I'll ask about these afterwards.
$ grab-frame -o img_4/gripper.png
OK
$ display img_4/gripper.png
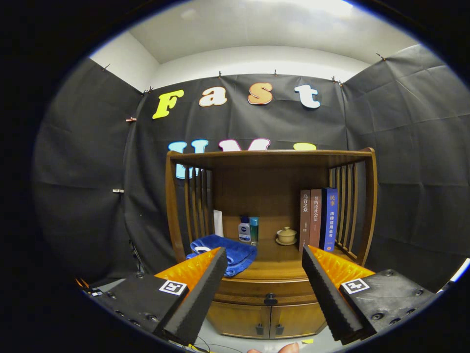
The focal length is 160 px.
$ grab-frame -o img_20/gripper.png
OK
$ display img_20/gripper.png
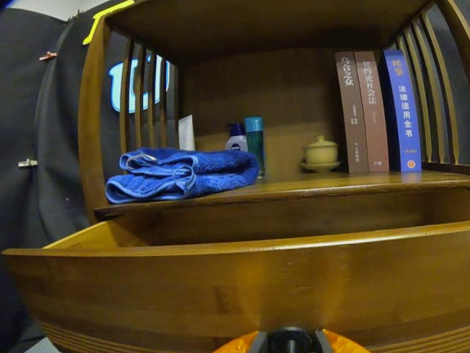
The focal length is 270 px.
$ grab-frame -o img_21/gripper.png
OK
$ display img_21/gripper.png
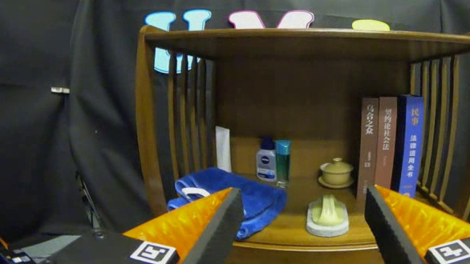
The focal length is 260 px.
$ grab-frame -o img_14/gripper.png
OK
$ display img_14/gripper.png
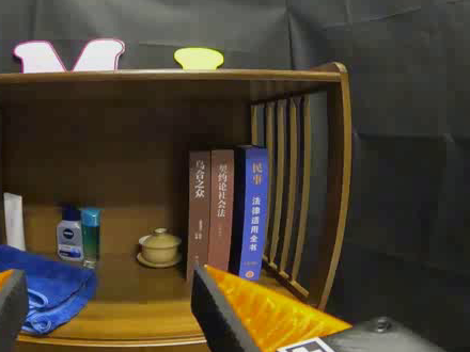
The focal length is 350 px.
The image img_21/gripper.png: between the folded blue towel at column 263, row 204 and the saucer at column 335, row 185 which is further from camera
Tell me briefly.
The saucer is more distant.
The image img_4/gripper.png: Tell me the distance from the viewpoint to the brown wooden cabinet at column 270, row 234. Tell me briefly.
Roughly 66.1 cm.
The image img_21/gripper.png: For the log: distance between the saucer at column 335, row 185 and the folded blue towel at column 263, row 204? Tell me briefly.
It's about 22.2 cm.
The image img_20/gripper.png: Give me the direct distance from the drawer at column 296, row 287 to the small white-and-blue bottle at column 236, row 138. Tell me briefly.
Looks like 48.6 cm.
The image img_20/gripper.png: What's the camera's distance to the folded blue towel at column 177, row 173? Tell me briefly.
31.6 cm from the camera.
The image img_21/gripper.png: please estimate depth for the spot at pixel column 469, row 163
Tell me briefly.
About 28.9 cm from the camera.
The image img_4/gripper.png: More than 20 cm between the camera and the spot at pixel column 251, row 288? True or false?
true
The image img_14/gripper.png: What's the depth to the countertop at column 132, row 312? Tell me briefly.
That's 47.0 cm.
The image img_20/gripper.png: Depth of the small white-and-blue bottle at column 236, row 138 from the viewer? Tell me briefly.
Approximately 58.0 cm.
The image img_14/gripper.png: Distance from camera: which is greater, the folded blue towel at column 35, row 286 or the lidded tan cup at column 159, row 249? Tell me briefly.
The lidded tan cup is the more distant one.
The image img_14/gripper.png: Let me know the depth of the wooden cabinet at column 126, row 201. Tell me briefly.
I'd estimate 69.2 cm.
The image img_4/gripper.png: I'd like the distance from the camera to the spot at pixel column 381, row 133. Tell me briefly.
65.4 cm or so.
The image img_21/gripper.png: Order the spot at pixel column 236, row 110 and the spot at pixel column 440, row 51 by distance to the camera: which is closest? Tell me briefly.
The spot at pixel column 440, row 51 is nearer.
